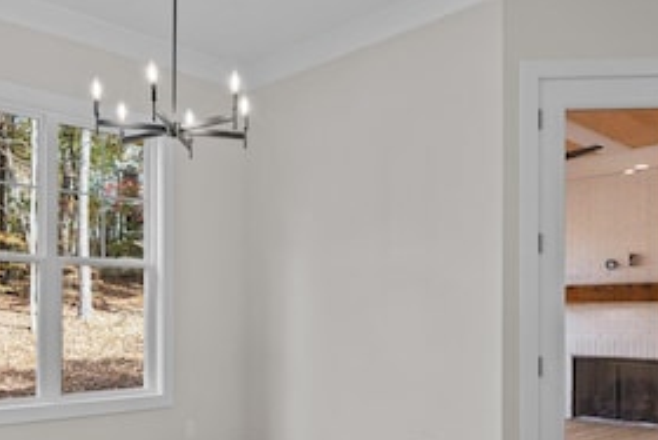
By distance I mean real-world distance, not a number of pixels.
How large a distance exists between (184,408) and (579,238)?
2680mm

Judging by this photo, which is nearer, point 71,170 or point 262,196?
point 71,170

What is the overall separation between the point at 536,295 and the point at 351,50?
6.42 feet

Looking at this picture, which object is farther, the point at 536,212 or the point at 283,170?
the point at 283,170

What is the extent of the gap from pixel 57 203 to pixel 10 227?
332mm

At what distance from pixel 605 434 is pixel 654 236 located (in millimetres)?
1058

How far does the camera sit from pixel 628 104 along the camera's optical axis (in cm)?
409

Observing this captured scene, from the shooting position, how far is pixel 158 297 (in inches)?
186

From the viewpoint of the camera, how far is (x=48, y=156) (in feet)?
13.8

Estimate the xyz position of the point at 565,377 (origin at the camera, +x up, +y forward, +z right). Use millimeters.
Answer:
(-836, 3881, 1206)

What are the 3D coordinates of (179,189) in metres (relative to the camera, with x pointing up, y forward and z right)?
(0.21, 4.92, -1.05)

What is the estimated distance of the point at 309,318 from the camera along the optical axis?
487 centimetres

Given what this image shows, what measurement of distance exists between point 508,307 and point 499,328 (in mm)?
122

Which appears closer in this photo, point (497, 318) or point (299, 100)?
point (497, 318)

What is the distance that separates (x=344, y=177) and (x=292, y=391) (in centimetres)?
150

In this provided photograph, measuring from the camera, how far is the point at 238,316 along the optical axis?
5.24 m

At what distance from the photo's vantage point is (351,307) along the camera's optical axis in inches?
183

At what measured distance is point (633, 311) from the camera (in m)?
4.00

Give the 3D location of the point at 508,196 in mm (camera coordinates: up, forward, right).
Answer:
(103, 4030, 924)

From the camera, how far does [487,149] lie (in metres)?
4.12

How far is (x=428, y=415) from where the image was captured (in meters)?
4.17
